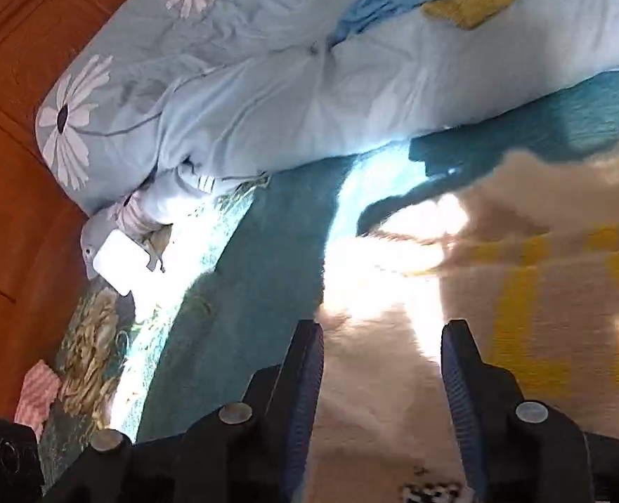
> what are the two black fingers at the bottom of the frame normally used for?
Gripping and picking up objects
> What's the front-to-back distance from the rolled light blue flowered duvet seen at x=451, y=69 to the point at x=227, y=230, relative to the camera?
Around 200 mm
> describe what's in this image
A black two-finger gripper is over a beige cloth with yellow markings on a teal surface, with light blue flowered bedding behind it and patches of bright sunlight.
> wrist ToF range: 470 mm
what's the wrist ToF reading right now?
The wrist ToF reads 470 mm.
> Relative to the camera, is the point at x=323, y=10 farther off than the point at x=394, y=133?
Yes
> depth from camera for the point at x=255, y=278
Around 397 mm
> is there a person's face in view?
No, no face visible
